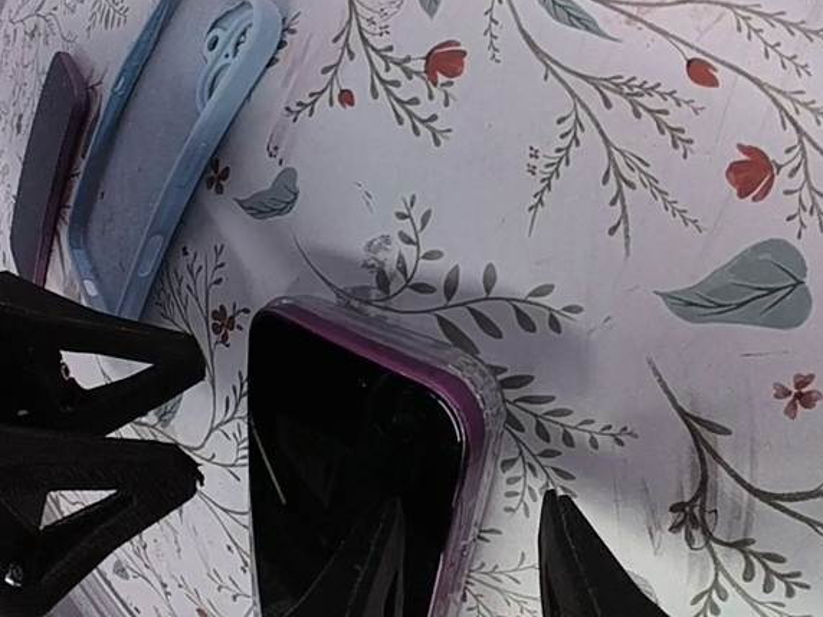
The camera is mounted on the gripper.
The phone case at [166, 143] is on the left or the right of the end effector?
I'm going with left.
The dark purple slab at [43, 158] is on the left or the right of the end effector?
I'm going with left.
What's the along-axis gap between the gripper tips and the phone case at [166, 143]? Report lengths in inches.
3.9 inches along the approach axis.
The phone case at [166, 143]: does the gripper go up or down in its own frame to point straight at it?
You'd move up.
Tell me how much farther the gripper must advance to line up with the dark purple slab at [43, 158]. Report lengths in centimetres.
Roughly 14.8 centimetres ahead of the tips.
